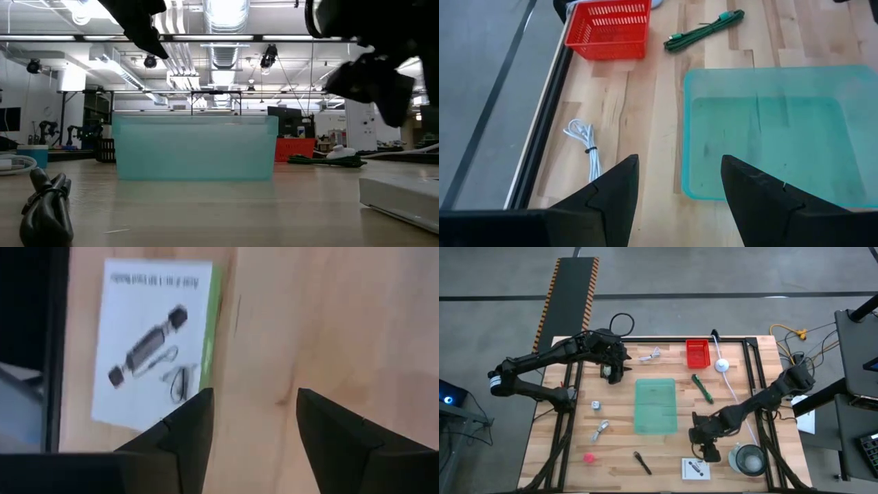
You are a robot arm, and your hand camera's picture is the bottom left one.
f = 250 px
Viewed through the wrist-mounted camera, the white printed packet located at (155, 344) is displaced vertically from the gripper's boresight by 0.4 centimetres up.
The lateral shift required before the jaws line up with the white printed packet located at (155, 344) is 6.6 centimetres left.
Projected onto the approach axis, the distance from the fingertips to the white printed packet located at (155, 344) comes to 6.9 centimetres.
